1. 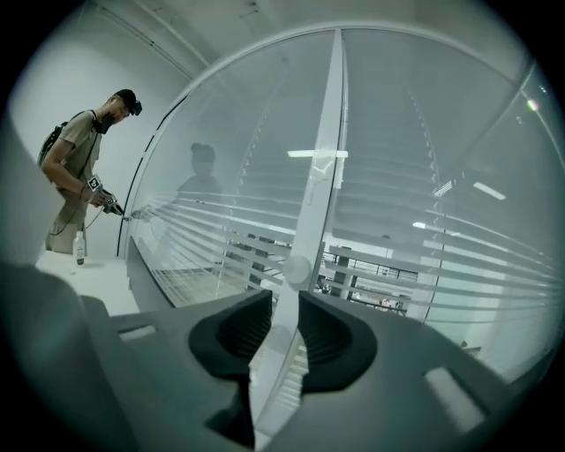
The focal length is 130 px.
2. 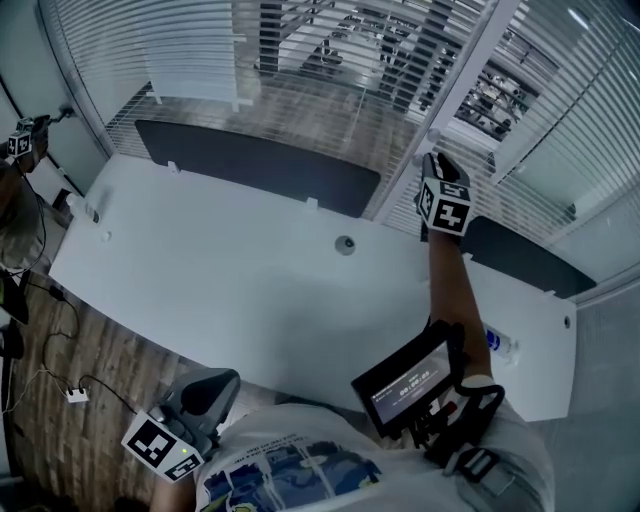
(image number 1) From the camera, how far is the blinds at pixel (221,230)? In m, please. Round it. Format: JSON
{"answer_m": 0.25}
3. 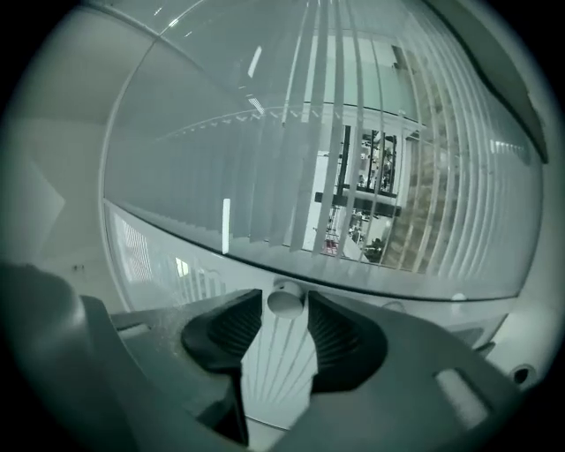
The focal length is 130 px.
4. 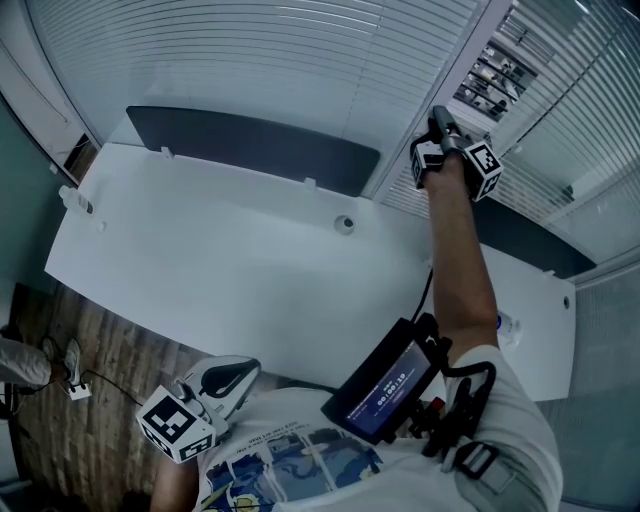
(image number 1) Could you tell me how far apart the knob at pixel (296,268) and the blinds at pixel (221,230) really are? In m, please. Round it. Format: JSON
{"answer_m": 0.18}
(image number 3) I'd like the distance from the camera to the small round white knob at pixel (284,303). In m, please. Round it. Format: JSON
{"answer_m": 0.10}
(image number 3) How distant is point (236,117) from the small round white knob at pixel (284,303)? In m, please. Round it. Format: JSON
{"answer_m": 0.20}
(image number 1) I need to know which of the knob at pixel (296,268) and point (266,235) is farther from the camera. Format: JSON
{"answer": "point (266,235)"}
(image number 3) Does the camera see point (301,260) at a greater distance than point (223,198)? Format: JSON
{"answer": false}
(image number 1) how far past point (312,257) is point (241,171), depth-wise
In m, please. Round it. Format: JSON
{"answer_m": 0.11}
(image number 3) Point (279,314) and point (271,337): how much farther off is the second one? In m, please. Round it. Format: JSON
{"answer_m": 0.06}
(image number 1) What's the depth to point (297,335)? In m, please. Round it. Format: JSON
{"answer_m": 0.15}
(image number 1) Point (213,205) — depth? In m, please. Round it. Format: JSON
{"answer_m": 0.28}
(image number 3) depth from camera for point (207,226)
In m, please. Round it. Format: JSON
{"answer_m": 0.16}
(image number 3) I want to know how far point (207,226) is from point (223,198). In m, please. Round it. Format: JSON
{"answer_m": 0.05}
